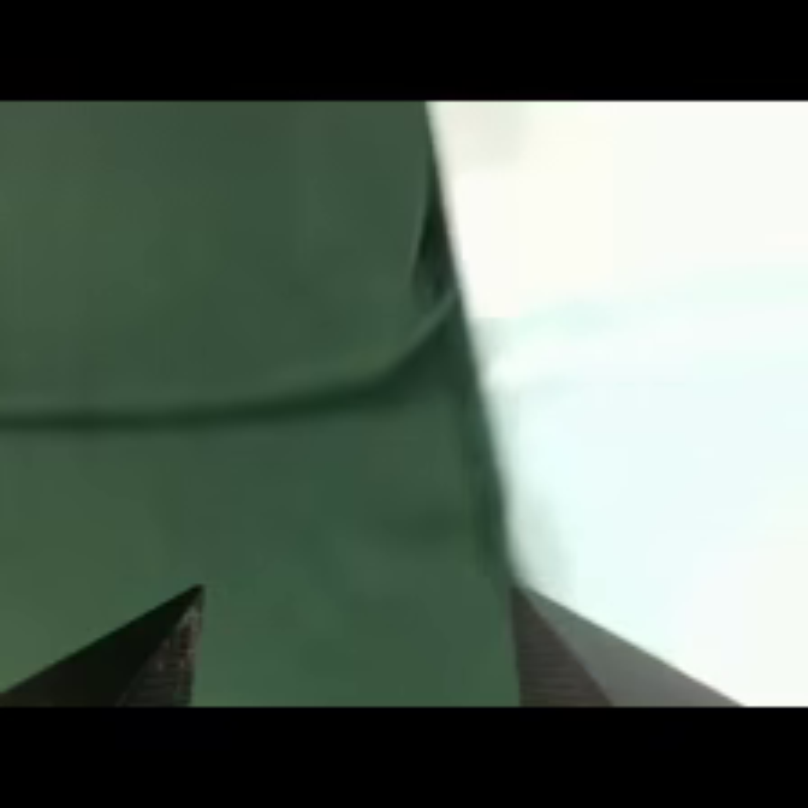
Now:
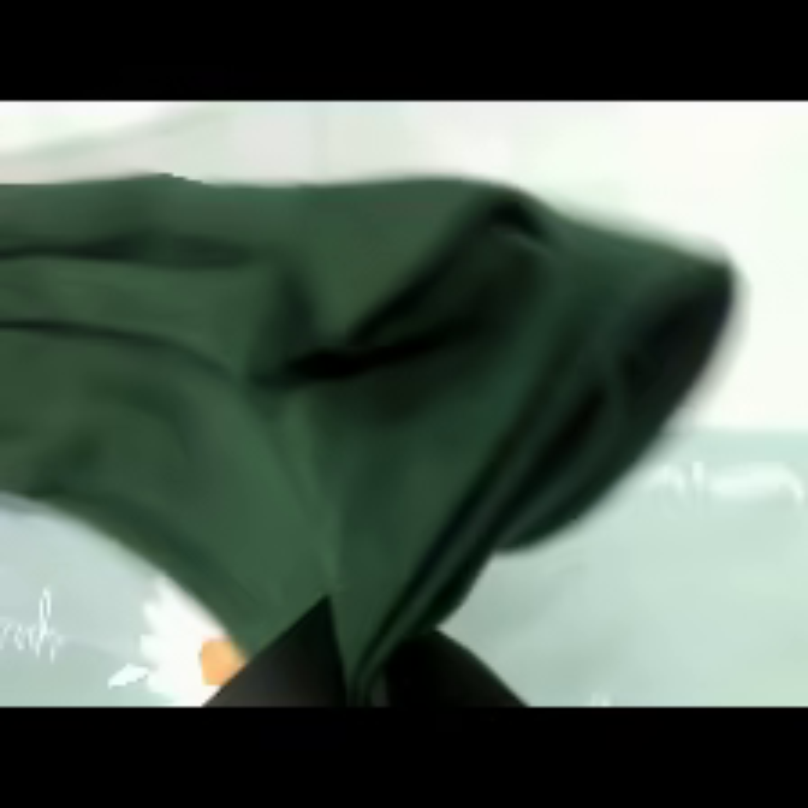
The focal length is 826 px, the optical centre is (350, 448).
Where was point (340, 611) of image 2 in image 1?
on the gripper
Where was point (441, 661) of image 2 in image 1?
on the gripper
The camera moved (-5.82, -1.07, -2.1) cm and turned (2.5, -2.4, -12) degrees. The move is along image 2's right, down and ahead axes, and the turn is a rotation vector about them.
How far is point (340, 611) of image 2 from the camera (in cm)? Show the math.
Same point in image 1: it moves with the camera, so can't triangulate
Depth ≈ 17.8 cm
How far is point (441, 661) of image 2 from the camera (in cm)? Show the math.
Same point in image 1: it moves with the camera, so can't triangulate
Depth ≈ 14.9 cm
